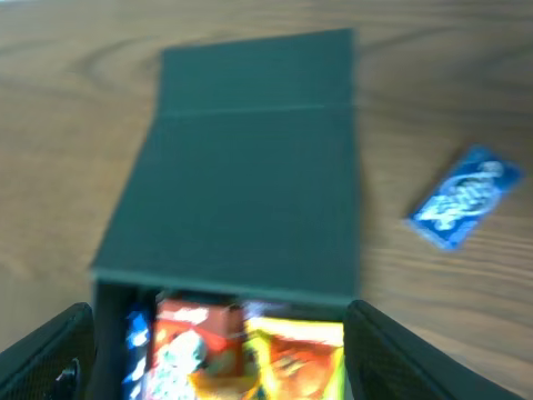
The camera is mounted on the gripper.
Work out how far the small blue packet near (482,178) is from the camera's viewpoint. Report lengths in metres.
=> It's 0.267 metres away.
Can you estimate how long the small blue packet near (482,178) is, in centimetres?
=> My estimate is 7.9 centimetres.
